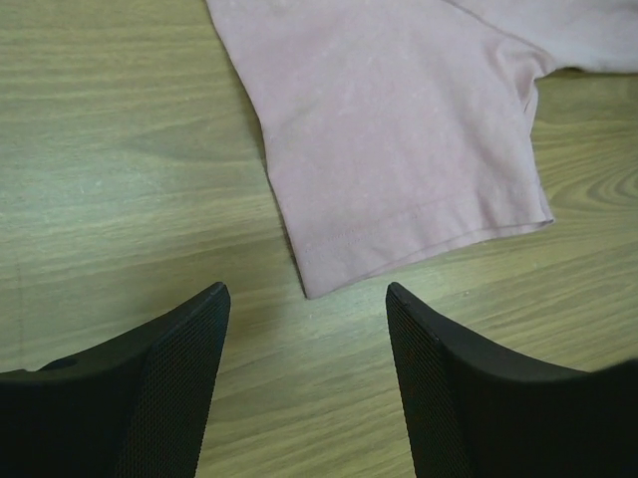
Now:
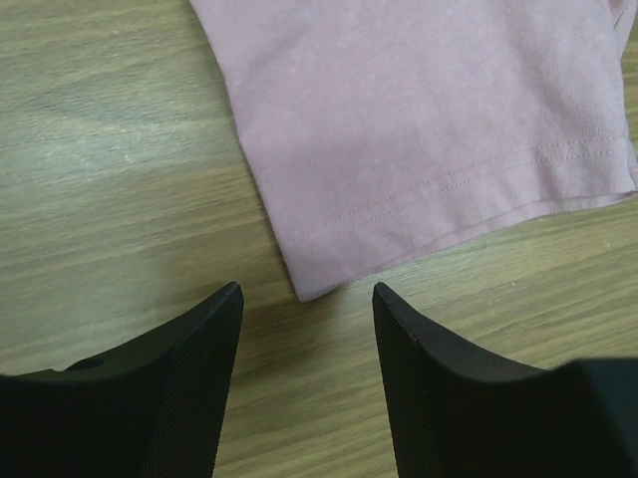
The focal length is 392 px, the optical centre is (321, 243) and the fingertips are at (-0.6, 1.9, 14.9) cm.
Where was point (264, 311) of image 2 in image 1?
[280, 306]
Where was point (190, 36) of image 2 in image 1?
[237, 103]
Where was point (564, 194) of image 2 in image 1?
[499, 223]
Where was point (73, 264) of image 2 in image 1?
[138, 264]
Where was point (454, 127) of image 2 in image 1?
[419, 173]
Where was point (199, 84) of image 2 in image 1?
[242, 136]
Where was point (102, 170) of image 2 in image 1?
[168, 194]
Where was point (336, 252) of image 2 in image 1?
[336, 261]
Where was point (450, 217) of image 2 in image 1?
[418, 238]
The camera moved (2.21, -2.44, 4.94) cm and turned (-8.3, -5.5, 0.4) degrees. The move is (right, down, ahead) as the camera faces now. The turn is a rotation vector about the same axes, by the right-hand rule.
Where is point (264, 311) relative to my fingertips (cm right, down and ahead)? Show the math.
In image 1: (280, 306)
Lens distortion: small
Without the rotation = (280, 306) rotated by (8.3, 5.5, -0.4) degrees = (318, 249)
Shift in y = 249 - 311 = -62 px
Pixels from centre = 249 - 243 = 6 px
Depth = (focal length × move down - pixels from centre × move ahead) / shift = (392 × (-2.44) - 6 × 4.94) / (-62) = (-956.48 - 29.64) / (-62) = -986.12 / (-62) = 15.9 cm
Right of the camera = (x - centre x) × depth / focal length = (264 - 321) × 15.9 / 392 = -2.3 cm
Down from the camera = (y - centre y) × depth / focal length = (311 - 243) × 15.9 / 392 = 2.8 cm
Offset = (right, down, depth) - fingertips = (-2.3, 2.8, 15.9) - (-0.6, 1.9, 14.9) = (-1.7, 0.9, 1.0) cm
Between the fingers? maybe
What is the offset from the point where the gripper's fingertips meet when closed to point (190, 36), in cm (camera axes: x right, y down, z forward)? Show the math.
In image 1: (237, 103)
Lens distortion: small
Without the rotation = (237, 103) rotated by (8.3, 5.5, -0.4) degrees = (270, 38)
Shift in x = 270 - 190 = 80 px
Pixels from centre = 270 - 321 = -51 px
Depth = (focal length × move right - pixels from centre × move ahead) / shift = (392 × 2.21 - (-51) × 4.94) / 80 = (866.32 - (-251.94)) / 80 = 1118.26 / 80 = 14.0 cm
Right of the camera = (x - centre x) × depth / focal length = (190 - 321) × 14.0 / 392 = -4.7 cm
Down from the camera = (y - centre y) × depth / focal length = (36 - 243) × 14.0 / 392 = -7.4 cm
Offset = (right, down, depth) - fingertips = (-4.7, -7.4, 14.0) - (-0.6, 1.9, 14.9) = (-4.1, -9.3, -0.9) cm
Between the fingers? no
